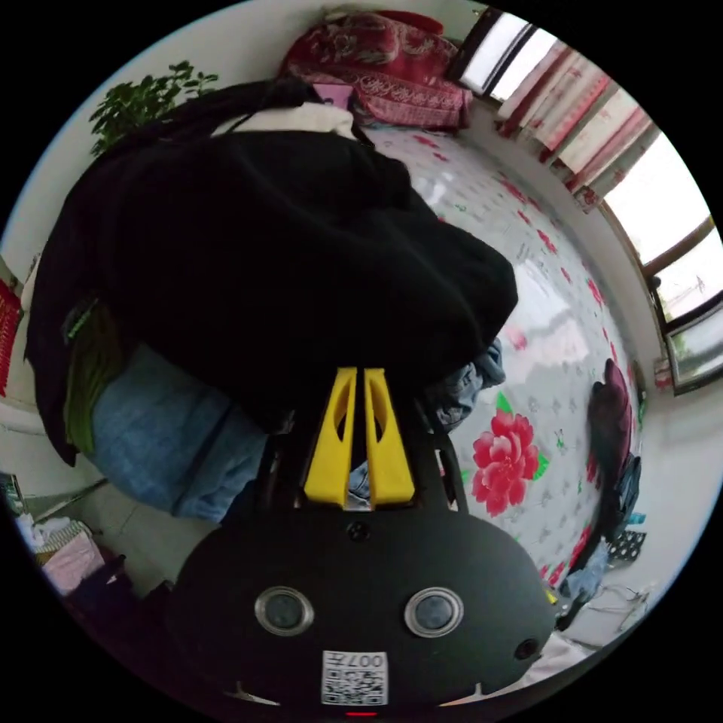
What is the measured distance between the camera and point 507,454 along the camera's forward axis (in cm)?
32.9

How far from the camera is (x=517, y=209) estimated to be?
679 mm

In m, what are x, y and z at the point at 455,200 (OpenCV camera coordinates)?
(0.300, -0.545, 0.528)

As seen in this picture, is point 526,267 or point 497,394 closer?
point 497,394

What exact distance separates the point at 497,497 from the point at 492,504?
0.017m

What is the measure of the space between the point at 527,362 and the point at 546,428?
6.46 inches

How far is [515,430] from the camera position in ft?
1.140

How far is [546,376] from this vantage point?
0.412m

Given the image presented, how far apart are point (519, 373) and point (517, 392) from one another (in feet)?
0.147

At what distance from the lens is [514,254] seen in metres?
0.523

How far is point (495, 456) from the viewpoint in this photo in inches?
12.72

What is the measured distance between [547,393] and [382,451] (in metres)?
0.553

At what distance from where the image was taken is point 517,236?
1.879ft

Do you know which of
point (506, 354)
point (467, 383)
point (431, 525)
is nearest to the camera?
point (431, 525)

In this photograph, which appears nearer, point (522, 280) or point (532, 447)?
point (532, 447)

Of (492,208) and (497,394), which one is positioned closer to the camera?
(497,394)

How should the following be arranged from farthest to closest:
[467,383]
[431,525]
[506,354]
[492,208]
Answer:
[492,208]
[506,354]
[467,383]
[431,525]

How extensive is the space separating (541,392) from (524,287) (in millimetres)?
306

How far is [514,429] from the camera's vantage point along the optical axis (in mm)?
348

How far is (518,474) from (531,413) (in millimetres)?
137

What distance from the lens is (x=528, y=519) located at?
298mm

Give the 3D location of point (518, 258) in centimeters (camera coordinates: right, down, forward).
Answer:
(50.0, -35.0, 52.2)

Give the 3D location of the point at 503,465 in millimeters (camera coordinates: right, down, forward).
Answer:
(262, 185, 321)
